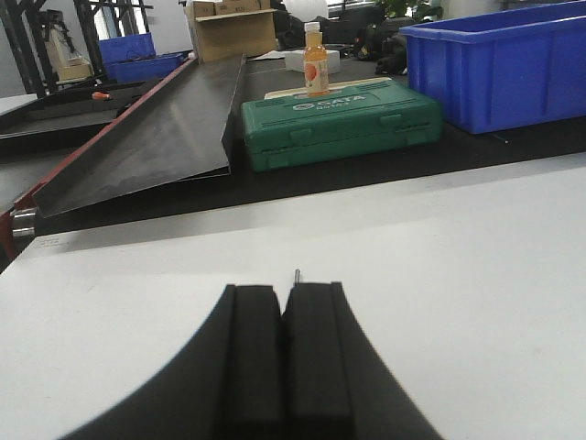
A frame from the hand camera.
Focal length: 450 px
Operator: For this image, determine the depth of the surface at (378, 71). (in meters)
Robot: Approximately 1.571 meters.
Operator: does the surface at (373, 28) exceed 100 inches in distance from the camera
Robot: No.
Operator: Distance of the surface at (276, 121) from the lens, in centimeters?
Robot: Approximately 80.7 centimeters.
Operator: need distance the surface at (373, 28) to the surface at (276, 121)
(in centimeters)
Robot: Approximately 137.5 centimeters.
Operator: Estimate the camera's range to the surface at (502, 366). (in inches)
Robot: Approximately 14.9 inches.
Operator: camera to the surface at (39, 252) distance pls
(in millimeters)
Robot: Approximately 701 millimeters.
